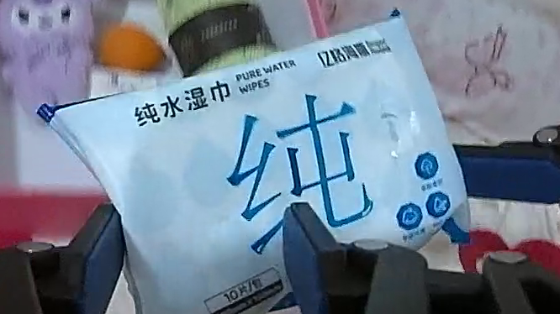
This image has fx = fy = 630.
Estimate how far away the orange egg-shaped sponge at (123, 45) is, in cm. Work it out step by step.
True size ≈ 5.3 cm
Edge pixels: (97, 41), (164, 52)
Apparent size = sqrt((164 - 97)^2 + (52 - 41)^2) = 68 px
Depth = focal length * true size / apparent size = 630 * 5.3 / 68 = 49.1 cm
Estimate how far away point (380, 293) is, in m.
0.084
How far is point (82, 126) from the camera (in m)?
0.153
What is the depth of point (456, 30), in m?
0.558
